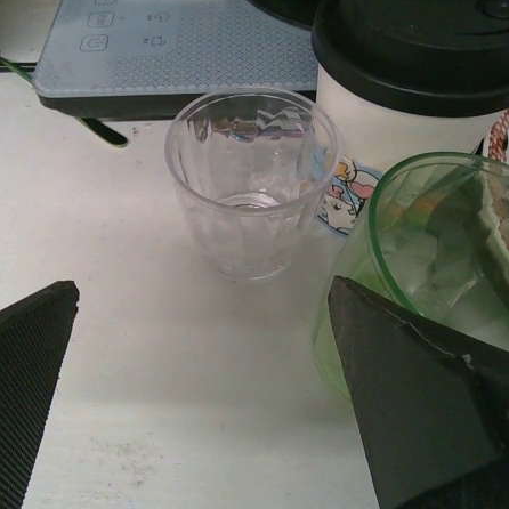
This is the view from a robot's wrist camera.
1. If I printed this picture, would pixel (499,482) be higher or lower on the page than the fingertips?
lower
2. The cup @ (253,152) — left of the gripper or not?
no
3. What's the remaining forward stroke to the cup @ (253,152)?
4.2 inches
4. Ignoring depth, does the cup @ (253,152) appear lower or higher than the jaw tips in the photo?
higher
